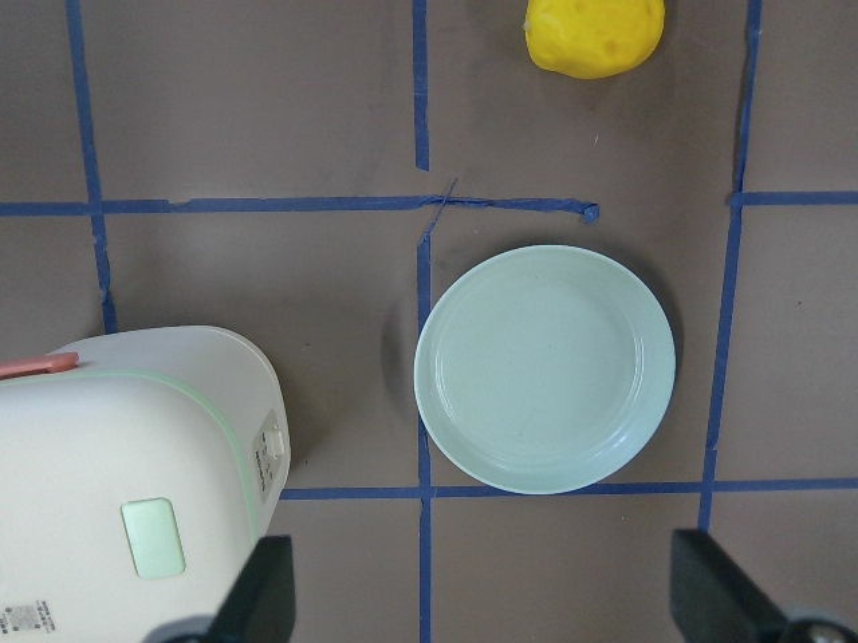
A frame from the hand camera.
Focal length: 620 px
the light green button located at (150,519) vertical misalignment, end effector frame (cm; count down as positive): 5.8
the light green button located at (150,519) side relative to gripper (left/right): left
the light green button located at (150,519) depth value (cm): 32.0
